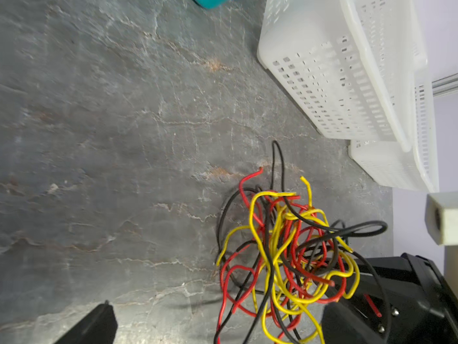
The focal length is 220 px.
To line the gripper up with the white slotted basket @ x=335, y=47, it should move 11 cm to the right and 11 cm up.
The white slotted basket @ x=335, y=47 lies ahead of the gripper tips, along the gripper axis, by 16 cm.
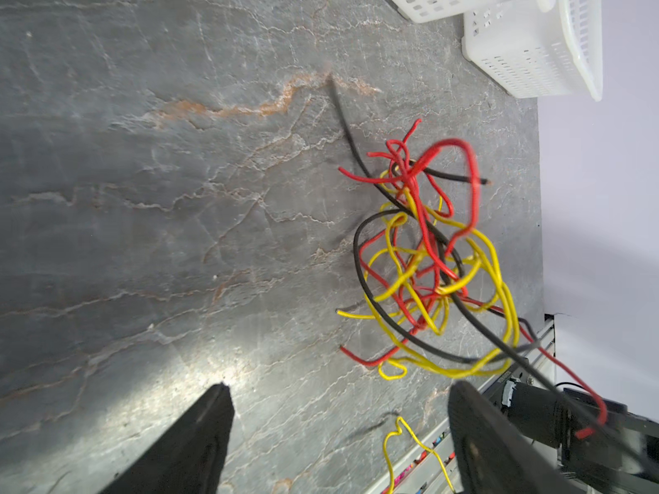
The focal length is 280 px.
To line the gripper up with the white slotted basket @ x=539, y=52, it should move 22 cm to the right and 12 cm up.
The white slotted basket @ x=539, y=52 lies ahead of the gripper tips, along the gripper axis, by 29 cm.
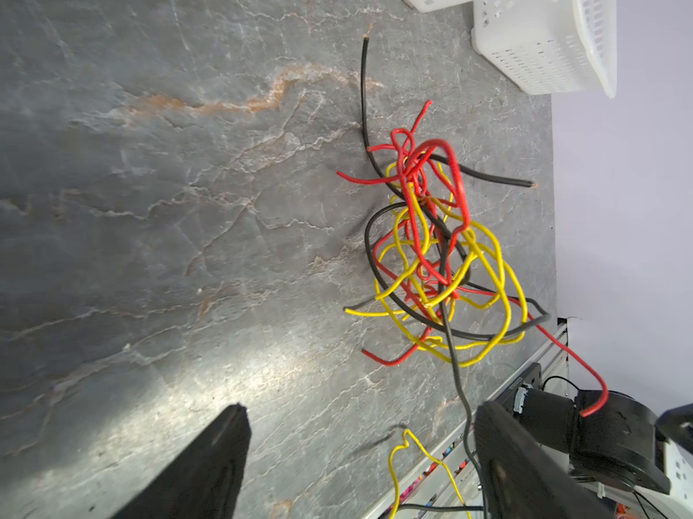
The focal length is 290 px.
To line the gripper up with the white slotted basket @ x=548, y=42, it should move 19 cm to the right and 13 cm up.
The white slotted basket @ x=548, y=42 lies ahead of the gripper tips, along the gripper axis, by 28 cm.
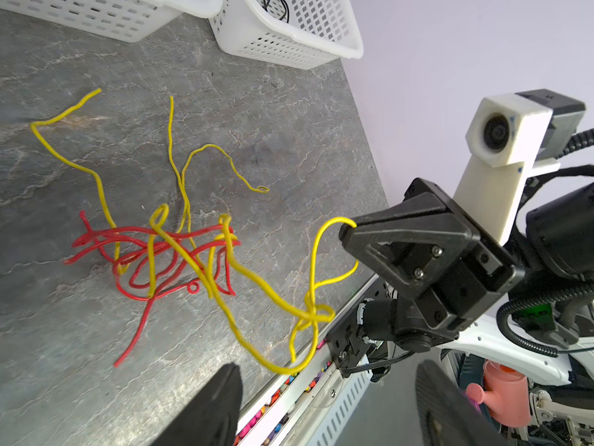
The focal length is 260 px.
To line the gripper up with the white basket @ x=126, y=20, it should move 17 cm to the left and 14 cm up.
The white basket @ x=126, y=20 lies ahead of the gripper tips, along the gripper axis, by 22 cm.
